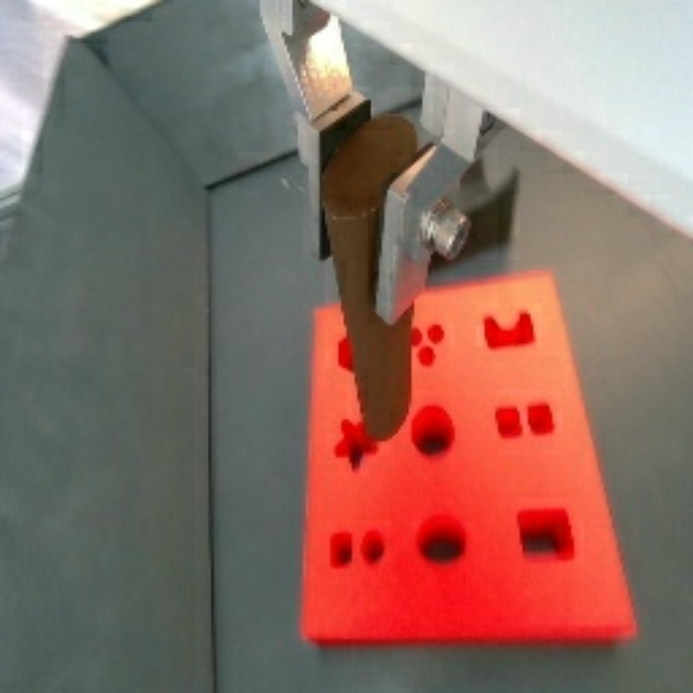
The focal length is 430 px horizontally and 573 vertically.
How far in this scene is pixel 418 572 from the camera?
1.034 feet

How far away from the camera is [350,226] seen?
12.1 cm

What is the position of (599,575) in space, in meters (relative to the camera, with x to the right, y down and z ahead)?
(0.179, 0.116, 0.288)

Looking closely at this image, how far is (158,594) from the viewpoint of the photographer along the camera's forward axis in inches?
14.06

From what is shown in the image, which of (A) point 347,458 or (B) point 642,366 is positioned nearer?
(A) point 347,458

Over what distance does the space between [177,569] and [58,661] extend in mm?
96

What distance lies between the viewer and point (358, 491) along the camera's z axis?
349mm

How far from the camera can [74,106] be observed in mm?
526

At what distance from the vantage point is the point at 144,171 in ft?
1.825

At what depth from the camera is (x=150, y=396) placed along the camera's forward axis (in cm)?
42.9

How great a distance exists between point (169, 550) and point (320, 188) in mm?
333

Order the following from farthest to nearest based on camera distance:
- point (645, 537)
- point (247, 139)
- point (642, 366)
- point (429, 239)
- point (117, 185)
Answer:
point (247, 139)
point (117, 185)
point (642, 366)
point (645, 537)
point (429, 239)

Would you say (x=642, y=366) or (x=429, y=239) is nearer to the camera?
(x=429, y=239)

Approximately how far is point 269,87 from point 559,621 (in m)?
0.570

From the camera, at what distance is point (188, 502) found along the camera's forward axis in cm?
40.7

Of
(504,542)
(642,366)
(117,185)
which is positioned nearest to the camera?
(504,542)

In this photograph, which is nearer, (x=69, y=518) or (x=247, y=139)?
(x=69, y=518)

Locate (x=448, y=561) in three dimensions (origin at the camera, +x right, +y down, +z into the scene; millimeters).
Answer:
(90, 130, 345)

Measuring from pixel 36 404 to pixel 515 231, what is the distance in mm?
496

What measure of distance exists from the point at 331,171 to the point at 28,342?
0.375 meters

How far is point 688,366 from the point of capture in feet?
1.243

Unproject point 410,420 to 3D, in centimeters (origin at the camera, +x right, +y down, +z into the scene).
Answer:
(6.1, 4.6, 36.1)

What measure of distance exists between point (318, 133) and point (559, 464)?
0.289m
